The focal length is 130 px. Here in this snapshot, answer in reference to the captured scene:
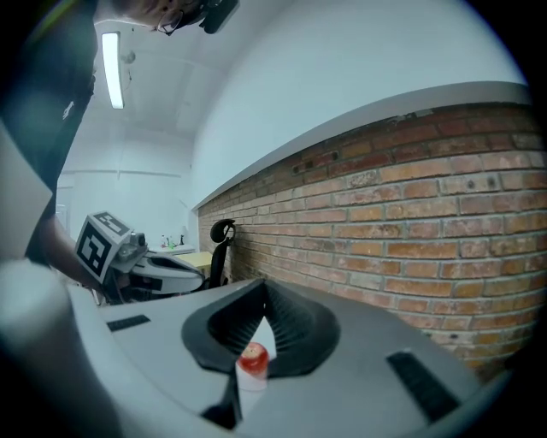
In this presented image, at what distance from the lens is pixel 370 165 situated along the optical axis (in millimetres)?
345

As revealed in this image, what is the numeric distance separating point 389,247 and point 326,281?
0.859 ft

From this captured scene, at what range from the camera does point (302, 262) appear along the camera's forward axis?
21.77 inches

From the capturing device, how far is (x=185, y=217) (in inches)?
82.42

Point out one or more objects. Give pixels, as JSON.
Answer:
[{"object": "apple", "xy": [253, 358]}]

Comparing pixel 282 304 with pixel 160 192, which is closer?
pixel 282 304

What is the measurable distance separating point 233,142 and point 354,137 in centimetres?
71.4

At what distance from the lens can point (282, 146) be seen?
466 millimetres

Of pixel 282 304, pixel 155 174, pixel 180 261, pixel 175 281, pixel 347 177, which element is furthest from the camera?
pixel 155 174

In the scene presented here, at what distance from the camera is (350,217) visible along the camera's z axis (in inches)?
15.86

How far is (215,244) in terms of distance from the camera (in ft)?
4.637

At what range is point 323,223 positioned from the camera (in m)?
0.483

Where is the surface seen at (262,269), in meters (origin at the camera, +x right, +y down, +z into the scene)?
(-0.051, 0.313, 0.759)

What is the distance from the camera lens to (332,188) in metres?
0.451

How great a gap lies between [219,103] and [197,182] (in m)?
1.085

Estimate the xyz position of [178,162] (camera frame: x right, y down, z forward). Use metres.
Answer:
(-1.776, -1.080, 2.061)

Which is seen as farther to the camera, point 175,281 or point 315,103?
point 315,103

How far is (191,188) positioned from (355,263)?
2.526 m
